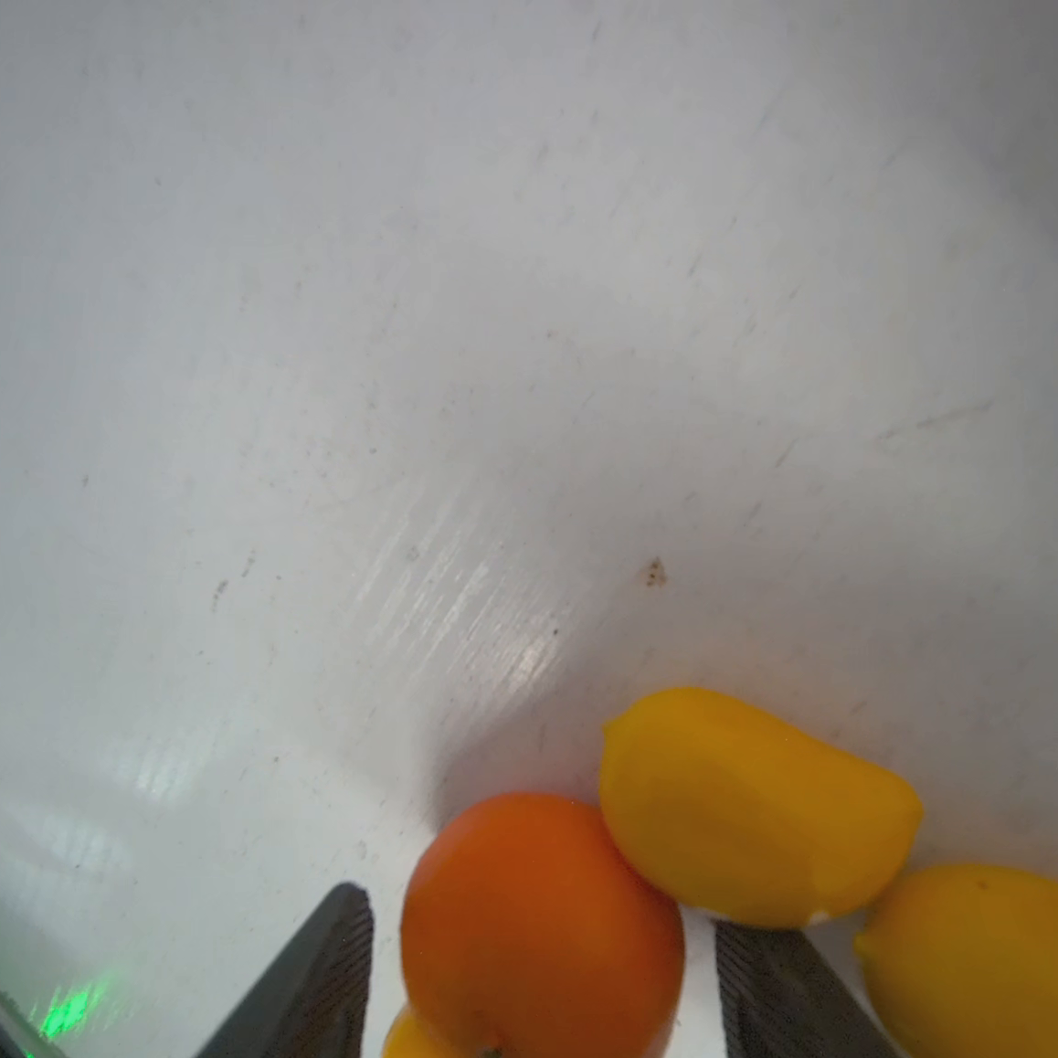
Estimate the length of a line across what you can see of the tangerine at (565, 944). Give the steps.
Physical size: about 4.1 cm
Edges: (400, 944), (684, 944)
Size in pixels = 684 - 400 = 284 px
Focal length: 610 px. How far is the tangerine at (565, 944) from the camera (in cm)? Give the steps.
Depth = focal length * physical size / size in pixels = 610 * 4.1 / 284 = 8.8 cm
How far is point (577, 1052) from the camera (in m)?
0.081
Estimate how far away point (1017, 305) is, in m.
0.070
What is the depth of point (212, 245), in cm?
10.5
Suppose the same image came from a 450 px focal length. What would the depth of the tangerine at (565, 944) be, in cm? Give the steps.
Depth = focal length * physical size / size in pixels = 450 * 4.1 / 284 = 6.5 cm
